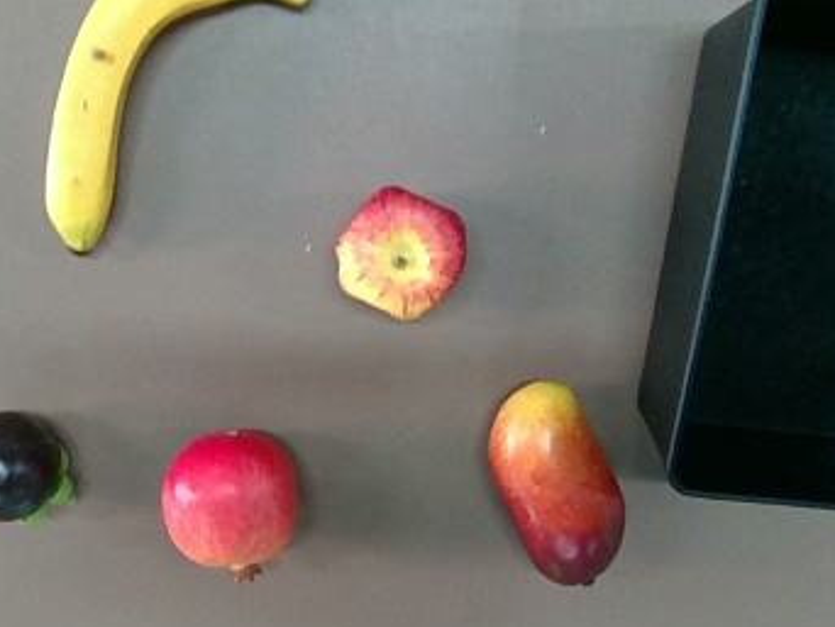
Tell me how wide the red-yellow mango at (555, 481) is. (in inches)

Approximately 2.4 inches.

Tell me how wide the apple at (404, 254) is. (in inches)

Approximately 2.4 inches.

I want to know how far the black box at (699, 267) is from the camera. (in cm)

Approximately 45.6 centimetres.

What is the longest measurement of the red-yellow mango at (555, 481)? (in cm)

Approximately 11.3 centimetres.

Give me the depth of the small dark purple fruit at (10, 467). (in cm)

Approximately 52.8 centimetres.

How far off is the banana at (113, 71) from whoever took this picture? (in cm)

Approximately 47.9 centimetres.

